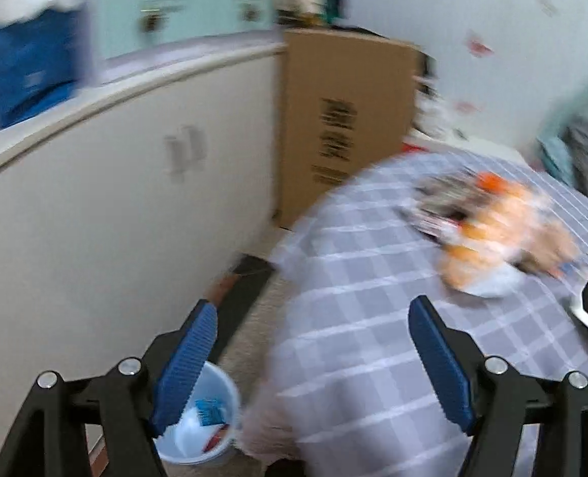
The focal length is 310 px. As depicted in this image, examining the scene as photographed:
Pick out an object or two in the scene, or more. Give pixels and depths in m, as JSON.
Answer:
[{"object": "grey checked cloth", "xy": [360, 339], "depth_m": 0.202}, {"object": "white cabinet", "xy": [80, 238], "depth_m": 0.485}, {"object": "light blue bin", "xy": [202, 420], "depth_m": 0.703}, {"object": "cardboard box", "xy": [344, 111], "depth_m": 0.974}]

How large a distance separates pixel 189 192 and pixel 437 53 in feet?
4.529

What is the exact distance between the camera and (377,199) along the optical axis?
330mm

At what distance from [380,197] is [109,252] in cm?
53.6

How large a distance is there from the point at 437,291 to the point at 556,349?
124mm

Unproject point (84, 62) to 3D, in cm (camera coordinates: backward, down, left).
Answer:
(-48.3, -37.1, 46.5)

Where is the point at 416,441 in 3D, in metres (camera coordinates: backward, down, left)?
(-0.144, 0.120, -0.069)

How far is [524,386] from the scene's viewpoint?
0.058 meters

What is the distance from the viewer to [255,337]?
97.3cm

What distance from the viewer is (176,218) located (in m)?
0.756

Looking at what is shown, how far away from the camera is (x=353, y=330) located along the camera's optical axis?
0.208 meters

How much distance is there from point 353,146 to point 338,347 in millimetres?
950

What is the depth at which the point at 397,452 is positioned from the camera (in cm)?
14.1

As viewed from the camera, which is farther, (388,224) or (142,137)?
(142,137)

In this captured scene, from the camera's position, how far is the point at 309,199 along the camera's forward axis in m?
1.251

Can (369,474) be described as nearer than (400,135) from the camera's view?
Yes

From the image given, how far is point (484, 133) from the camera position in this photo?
55.68 inches

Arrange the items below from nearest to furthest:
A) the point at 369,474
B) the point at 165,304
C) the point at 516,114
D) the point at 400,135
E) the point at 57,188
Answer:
the point at 369,474 → the point at 57,188 → the point at 165,304 → the point at 400,135 → the point at 516,114
